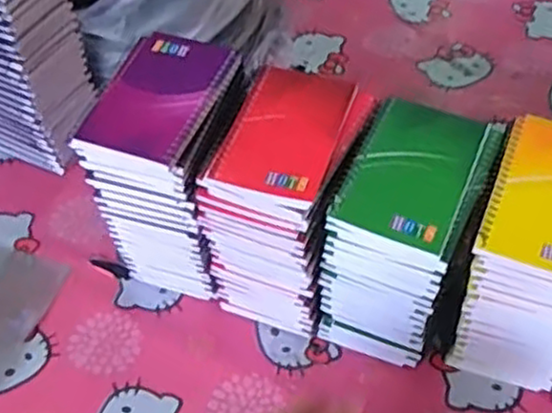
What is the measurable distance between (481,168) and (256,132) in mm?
172

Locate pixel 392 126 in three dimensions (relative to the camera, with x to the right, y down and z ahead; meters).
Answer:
(0.090, -0.062, 0.549)

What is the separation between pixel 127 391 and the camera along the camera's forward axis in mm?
646

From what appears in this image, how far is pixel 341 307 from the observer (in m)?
0.621

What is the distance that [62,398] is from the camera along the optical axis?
25.49 inches

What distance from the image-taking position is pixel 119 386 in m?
0.650

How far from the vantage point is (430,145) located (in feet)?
1.763

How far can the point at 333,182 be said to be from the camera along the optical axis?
0.524 meters

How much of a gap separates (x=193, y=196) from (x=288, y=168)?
82 millimetres

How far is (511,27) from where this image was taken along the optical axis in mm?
944

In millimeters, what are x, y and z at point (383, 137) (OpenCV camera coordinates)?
(82, -52, 542)

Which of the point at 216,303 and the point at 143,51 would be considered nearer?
the point at 143,51

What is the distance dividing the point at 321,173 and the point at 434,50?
1.544 feet

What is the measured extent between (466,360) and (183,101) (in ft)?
1.137

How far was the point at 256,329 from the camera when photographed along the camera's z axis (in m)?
0.674

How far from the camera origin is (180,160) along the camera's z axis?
533 millimetres

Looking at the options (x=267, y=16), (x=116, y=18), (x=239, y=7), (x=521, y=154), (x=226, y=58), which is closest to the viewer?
(x=521, y=154)

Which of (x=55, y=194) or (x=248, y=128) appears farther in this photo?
(x=55, y=194)

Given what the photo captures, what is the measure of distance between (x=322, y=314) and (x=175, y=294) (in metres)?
0.159

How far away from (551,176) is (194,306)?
354mm

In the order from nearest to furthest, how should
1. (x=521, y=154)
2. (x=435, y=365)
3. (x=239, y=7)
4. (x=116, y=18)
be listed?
1. (x=521, y=154)
2. (x=435, y=365)
3. (x=116, y=18)
4. (x=239, y=7)

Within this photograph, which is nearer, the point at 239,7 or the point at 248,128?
the point at 248,128

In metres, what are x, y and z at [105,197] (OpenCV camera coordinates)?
(-0.143, -0.007, 0.601)
